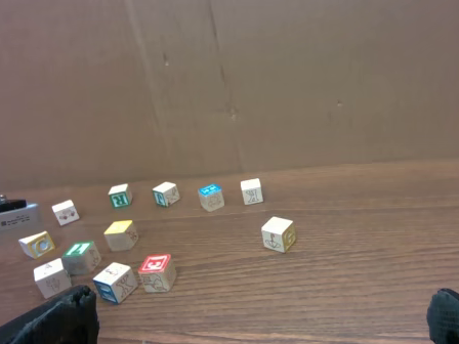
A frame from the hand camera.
> In a horizontally flipped copy of this photo, is the red-faced cube seen at column 158, row 269 to the left or right of the green-bordered white cube seen at column 81, row 259?
A: left
B: right
A
> Using only one horizontal arrow key, which one, left or right, walks a crosshair from the red-faced cube seen at column 158, row 269 onto the green-bordered white cube seen at column 81, row 259?
A: right
B: left
B
